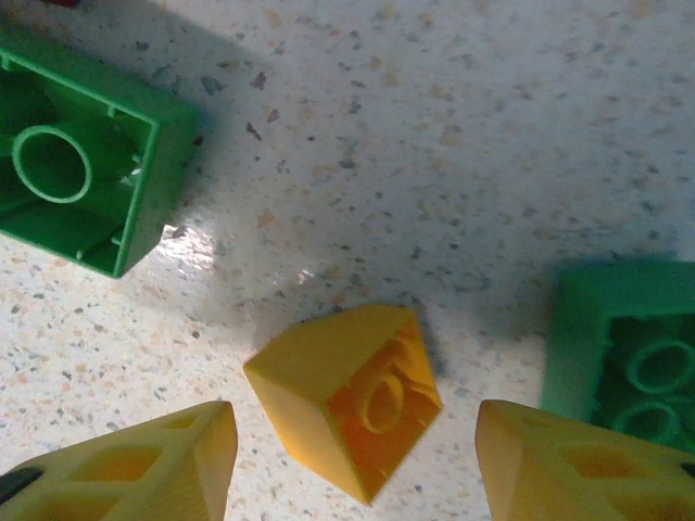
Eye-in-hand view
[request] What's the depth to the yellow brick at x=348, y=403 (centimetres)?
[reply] 8.9
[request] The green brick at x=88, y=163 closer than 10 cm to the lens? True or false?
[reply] True
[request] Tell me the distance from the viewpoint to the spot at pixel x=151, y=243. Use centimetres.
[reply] 8.9
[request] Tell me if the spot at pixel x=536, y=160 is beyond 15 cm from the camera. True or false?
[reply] False
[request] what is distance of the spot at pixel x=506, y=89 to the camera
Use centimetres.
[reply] 8.5
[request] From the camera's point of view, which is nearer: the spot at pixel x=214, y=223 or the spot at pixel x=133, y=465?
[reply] spot at pixel x=133, y=465
